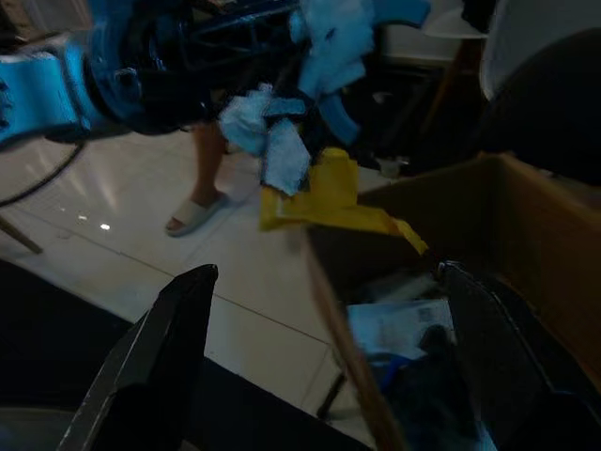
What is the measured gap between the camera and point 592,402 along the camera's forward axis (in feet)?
0.20

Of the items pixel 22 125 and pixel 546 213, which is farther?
pixel 546 213

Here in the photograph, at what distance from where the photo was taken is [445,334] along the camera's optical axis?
0.39 metres

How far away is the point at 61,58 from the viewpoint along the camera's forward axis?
6.82 inches

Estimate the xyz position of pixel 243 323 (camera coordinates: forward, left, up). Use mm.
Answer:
(971, 142, -269)

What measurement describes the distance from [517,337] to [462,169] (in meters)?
0.47

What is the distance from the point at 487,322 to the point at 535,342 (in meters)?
0.01

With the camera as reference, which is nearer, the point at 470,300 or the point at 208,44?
the point at 470,300

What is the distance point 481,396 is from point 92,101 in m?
0.19

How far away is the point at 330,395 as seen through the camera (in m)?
0.74

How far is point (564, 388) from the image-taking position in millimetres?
64

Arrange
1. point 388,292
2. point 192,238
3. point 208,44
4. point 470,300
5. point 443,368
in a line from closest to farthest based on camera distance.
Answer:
point 470,300 → point 208,44 → point 443,368 → point 388,292 → point 192,238

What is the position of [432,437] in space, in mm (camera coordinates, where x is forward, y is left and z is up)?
(366, -130, -213)

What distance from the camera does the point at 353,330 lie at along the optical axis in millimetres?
491

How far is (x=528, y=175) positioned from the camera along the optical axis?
0.46 m

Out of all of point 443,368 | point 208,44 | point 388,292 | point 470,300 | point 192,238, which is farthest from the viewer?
point 192,238

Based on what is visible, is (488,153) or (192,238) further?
(192,238)

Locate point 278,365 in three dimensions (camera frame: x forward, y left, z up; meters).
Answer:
(0.889, 0.049, -0.346)

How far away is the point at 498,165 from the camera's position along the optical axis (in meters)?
0.51

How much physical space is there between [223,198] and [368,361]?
949 mm

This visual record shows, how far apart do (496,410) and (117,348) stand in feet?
0.26

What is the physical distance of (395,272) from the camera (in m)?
0.56

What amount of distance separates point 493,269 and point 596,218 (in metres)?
0.18
